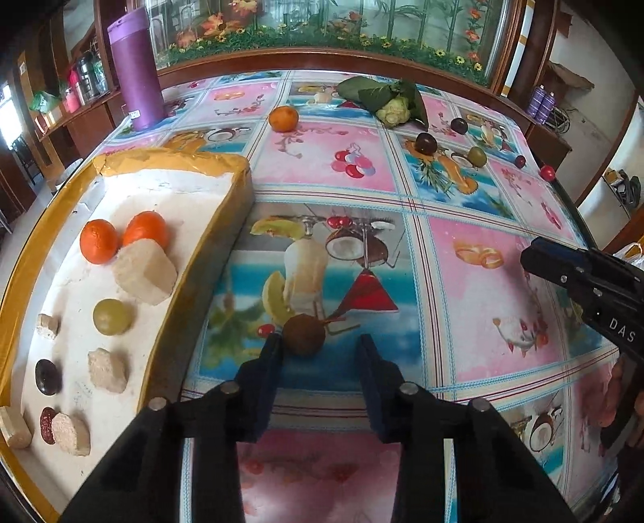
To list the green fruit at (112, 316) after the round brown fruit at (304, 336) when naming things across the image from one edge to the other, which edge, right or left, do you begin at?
right
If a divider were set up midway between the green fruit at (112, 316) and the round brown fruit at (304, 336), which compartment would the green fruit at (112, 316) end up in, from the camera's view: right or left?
left
